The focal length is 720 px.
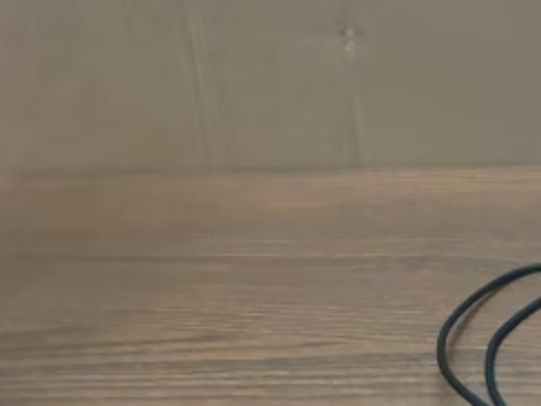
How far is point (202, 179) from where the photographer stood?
27.11 inches

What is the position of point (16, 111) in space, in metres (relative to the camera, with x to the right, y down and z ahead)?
(-0.260, -0.095, 0.761)

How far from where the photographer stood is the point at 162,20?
66.3 centimetres

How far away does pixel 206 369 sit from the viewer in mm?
422

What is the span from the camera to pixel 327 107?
642 mm

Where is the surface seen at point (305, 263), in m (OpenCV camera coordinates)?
(0.026, 0.044, 0.515)

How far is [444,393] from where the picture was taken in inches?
14.50

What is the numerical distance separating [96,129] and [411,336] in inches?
17.30

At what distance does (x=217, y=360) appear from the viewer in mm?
429

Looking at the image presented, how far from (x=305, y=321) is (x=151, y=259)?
16.1cm

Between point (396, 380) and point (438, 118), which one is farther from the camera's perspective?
point (438, 118)

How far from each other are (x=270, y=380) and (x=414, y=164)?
0.30 meters

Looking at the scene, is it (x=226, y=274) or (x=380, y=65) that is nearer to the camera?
(x=226, y=274)

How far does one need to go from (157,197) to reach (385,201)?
0.22 meters

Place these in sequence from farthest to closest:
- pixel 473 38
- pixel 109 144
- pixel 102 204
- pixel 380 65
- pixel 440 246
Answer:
1. pixel 109 144
2. pixel 102 204
3. pixel 380 65
4. pixel 473 38
5. pixel 440 246

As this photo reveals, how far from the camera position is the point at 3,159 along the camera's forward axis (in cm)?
79.4

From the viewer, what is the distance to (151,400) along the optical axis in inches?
15.99

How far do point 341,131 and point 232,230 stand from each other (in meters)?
0.14

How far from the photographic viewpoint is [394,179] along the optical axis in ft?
2.02

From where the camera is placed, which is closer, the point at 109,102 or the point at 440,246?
the point at 440,246

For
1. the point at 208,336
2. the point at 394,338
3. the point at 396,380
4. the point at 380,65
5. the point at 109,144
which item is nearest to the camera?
the point at 396,380

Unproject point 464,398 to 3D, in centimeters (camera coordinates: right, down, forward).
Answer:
(10.0, 10.1, 36.2)

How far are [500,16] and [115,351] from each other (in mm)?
385
